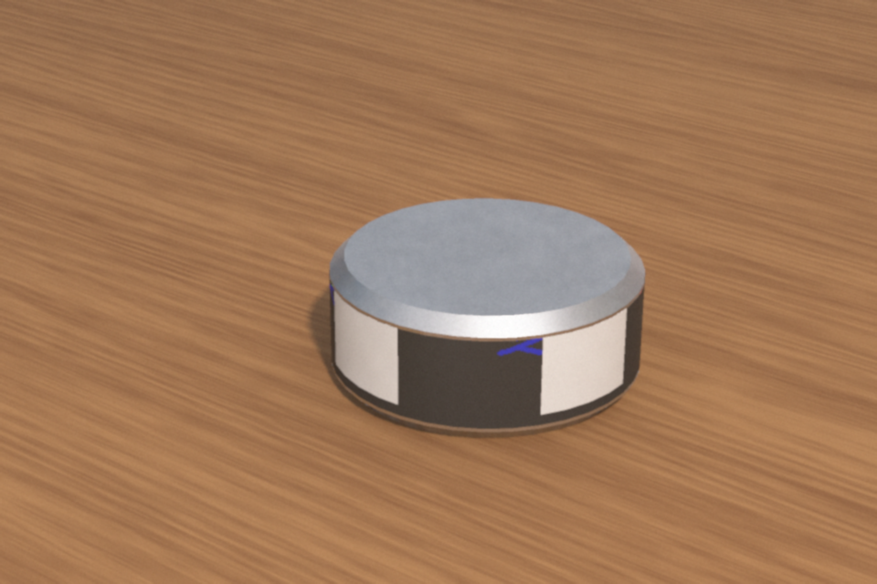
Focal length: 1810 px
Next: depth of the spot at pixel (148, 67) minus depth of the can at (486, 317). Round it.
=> by 29 cm
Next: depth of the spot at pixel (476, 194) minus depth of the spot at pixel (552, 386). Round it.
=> by 16 cm
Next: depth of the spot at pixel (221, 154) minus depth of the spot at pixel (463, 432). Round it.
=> by 18 cm
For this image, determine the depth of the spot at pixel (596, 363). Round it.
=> That's 46 cm.
